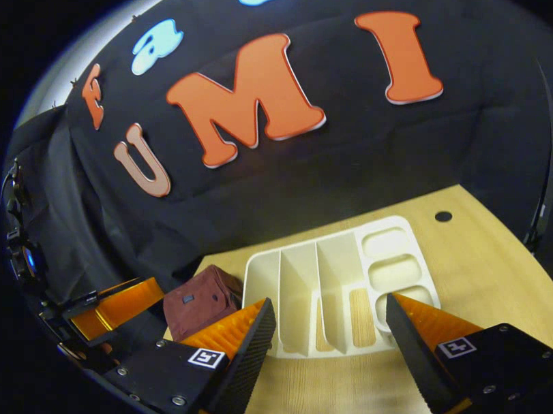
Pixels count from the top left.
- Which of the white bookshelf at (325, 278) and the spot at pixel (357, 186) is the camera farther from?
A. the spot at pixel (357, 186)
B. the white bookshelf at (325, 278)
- A
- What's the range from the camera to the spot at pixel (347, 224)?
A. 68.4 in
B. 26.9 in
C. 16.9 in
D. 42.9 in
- B
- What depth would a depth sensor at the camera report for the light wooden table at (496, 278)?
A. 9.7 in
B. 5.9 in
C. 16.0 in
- A
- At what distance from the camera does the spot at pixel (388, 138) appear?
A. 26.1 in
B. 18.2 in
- B
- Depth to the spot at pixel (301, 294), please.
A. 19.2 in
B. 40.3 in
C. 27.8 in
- A
